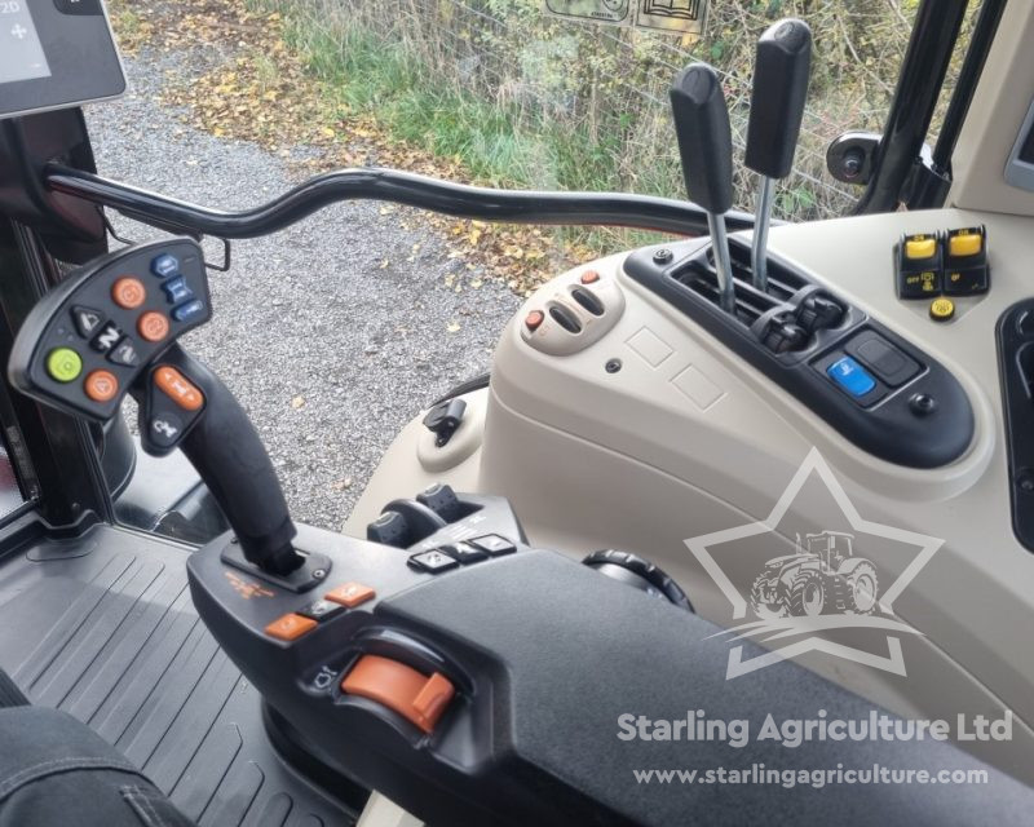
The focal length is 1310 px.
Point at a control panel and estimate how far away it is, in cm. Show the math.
Pixel: (823, 352)
Opposite edges: (645, 248), (971, 439)
Span in the image = √((971 − 645)² + (439 − 248)²) = 378 px
Real span ≈ 26.5 cm
Distance = focal length × real span ÷ span in the image = 1310 × 26.5 ÷ 378 = 91.8 cm
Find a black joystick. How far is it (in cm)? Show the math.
Pixel: (166, 385)
Opposite edges: (70, 274), (313, 582)
Span in the image = √((313 − 70)² + (582 − 274)²) = 392 px
Real span ≈ 23.4 cm
Distance = focal length × real span ÷ span in the image = 1310 × 23.4 ÷ 392 = 78.2 cm
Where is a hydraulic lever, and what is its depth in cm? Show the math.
Pixel: (774, 122)
Opposite edges: (756, 287), (790, 18)
Span in the image = √((790 − 756)² + (287 − 18)²) = 271 px
Real span ≈ 17.3 cm
Distance = focal length × real span ÷ span in the image = 1310 × 17.3 ÷ 271 = 83.6 cm
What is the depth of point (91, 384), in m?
0.74
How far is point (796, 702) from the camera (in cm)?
69.4
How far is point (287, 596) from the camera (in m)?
0.82
